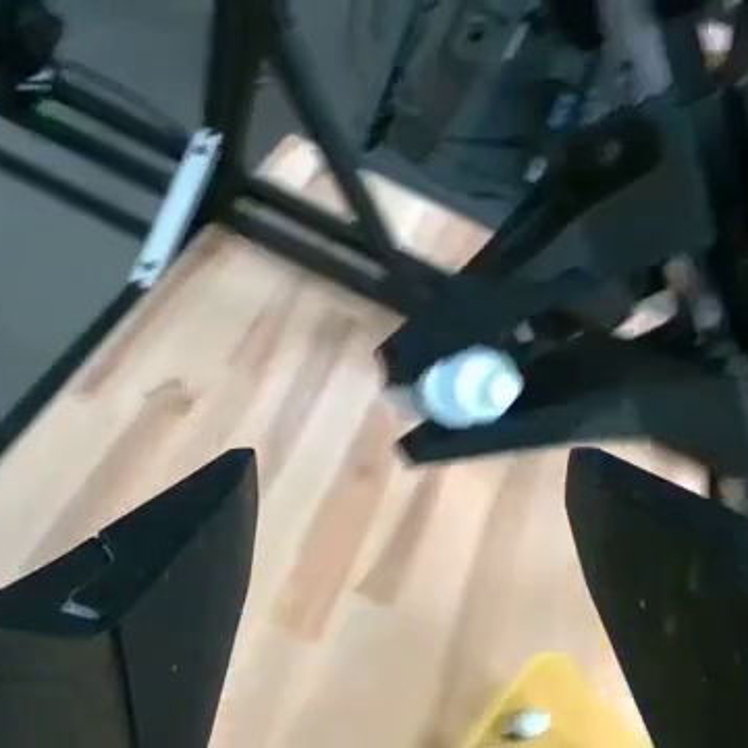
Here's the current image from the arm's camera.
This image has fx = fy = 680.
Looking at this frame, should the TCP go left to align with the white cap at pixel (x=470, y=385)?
No.
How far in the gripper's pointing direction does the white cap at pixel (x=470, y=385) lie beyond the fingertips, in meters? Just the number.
0.040
